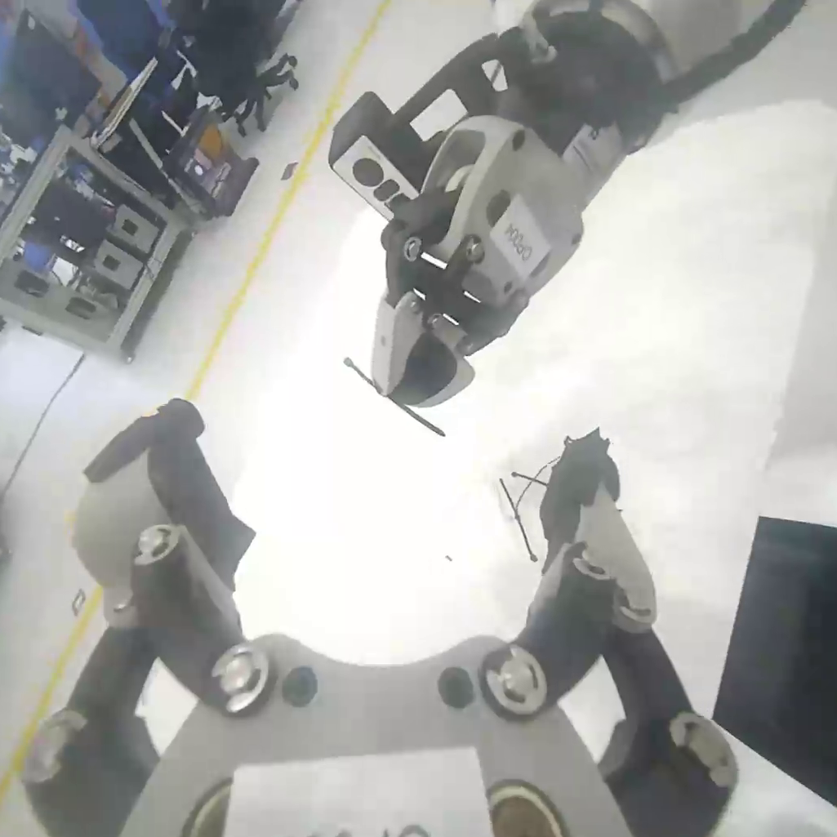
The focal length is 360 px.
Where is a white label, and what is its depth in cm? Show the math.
Pixel: (420, 807)
Edge pixels: (229, 805), (487, 805)
Span in the image = 487 - 229 = 258 px
Real span ≈ 3.3 cm
Distance = focal length × real span / span in the image = 360 × 3.3 / 258 = 4.6 cm
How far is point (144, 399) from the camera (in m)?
2.533
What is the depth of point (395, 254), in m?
0.150
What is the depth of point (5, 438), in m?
3.855
